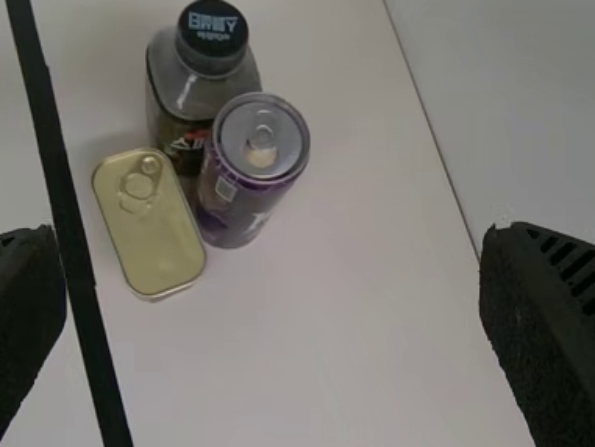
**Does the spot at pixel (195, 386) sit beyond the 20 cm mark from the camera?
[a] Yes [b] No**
a

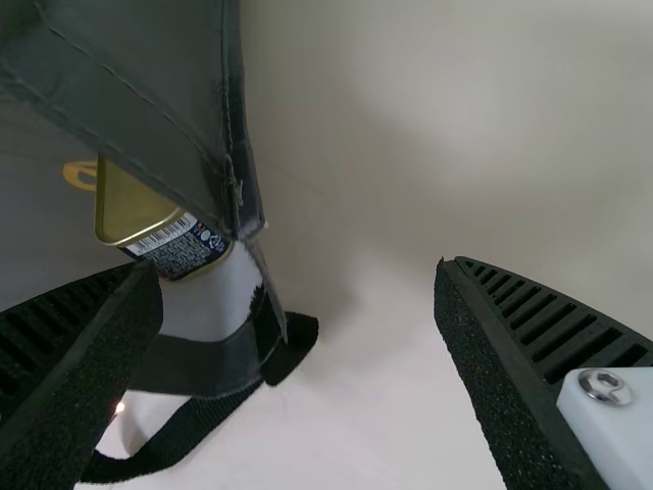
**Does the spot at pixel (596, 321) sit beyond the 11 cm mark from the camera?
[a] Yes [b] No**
b

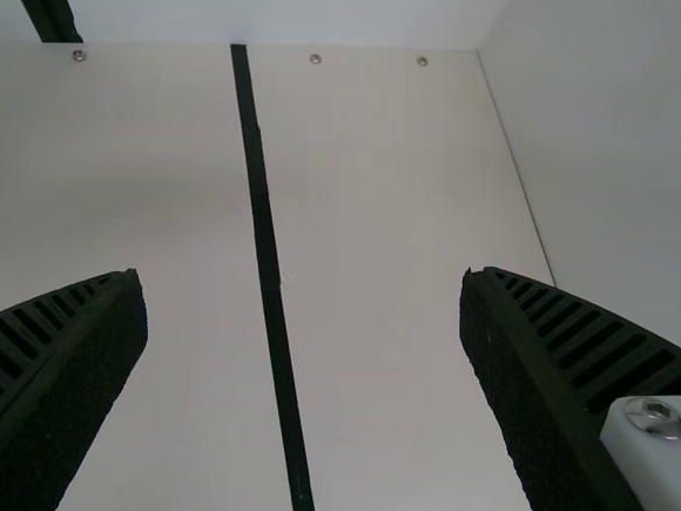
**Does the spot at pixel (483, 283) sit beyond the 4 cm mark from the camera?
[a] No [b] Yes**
b

